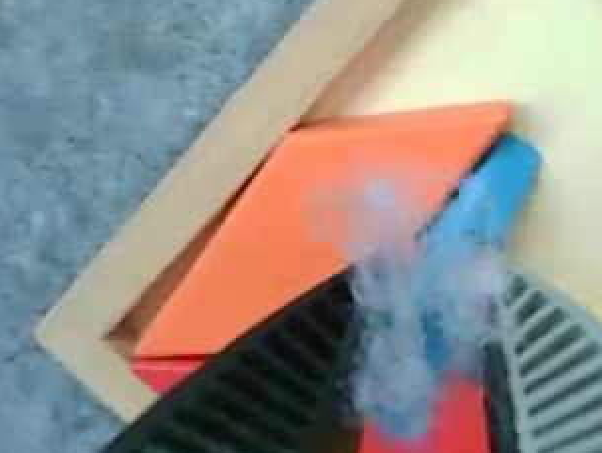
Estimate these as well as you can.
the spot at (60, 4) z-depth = 5.9 in
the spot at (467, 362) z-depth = 4.5 in
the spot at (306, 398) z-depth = 4.1 in
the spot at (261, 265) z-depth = 5.6 in
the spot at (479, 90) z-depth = 5.2 in
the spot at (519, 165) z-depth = 5.1 in
